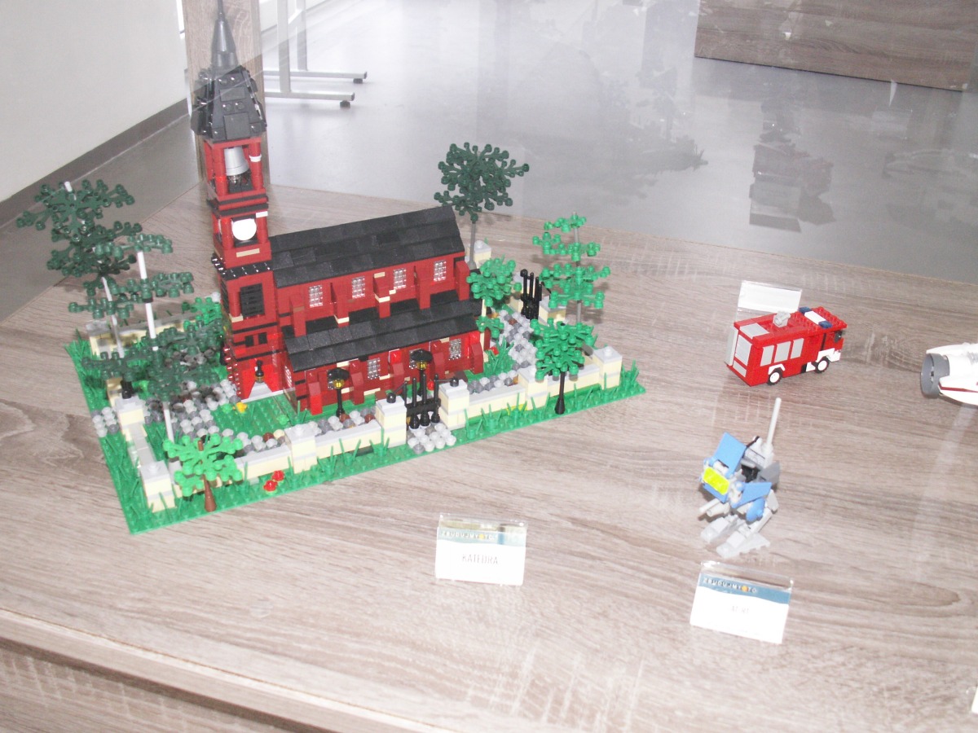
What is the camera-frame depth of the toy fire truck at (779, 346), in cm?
78.8
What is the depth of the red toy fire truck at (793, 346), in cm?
78.8
